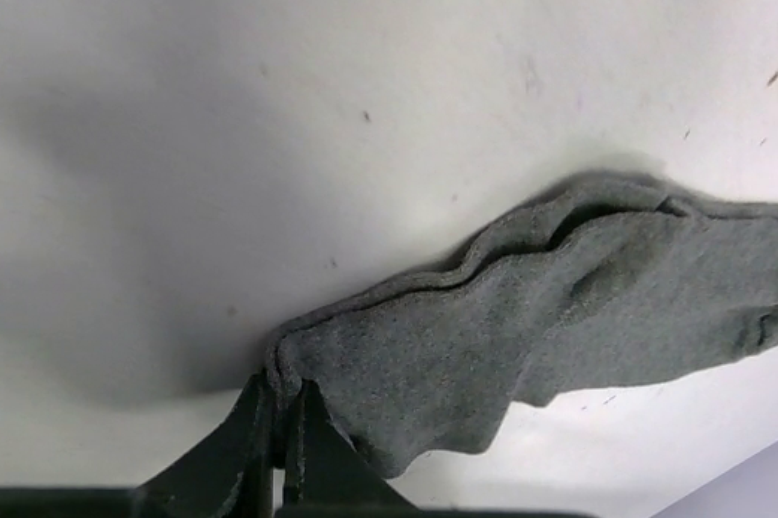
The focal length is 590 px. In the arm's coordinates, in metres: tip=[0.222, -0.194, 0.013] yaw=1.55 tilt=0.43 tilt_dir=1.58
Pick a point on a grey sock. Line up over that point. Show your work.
Grey sock: at (618, 279)
Going straight down, the gripper lands at: (280, 371)
Error right in the image ≈ 0.095 m
Error up in the image ≈ 0.010 m
Image right, in the arm's axes = (cos(yaw), sin(yaw)) = (cos(1.55), sin(1.55)) = (0.021, 1.000)
Image up, in the arm's axes = (-sin(yaw), cos(yaw)) = (-1.000, 0.021)
Move = error right · image right + error up · image up = 0.095 · (0.021, 1.000) + 0.010 · (-1.000, 0.021) = (-0.008, 0.095) m
Goal = tip + move = (0.222, -0.194) + (-0.008, 0.095) = (0.214, -0.099) m
Length of the move = √((-0.008)² + 0.095²) = 0.095 m
Lined up already (within 0.02 m)? 0.095 ≥ 0.02, so no
